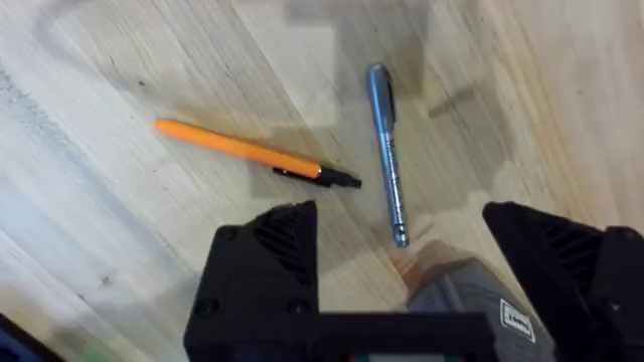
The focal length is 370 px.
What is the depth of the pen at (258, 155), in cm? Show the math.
Real size ≈ 14.5 cm
Edge pixels: (154, 125), (359, 186)
Size in pixels = √((359 − 154)² + (186 − 125)²) = 214 px
Distance from the camera = focal length × real size ÷ size in pixels = 370 × 14.5 ÷ 214 = 25.1 cm
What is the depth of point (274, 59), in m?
0.234
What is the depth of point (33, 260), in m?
0.276
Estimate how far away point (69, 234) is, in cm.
27.1
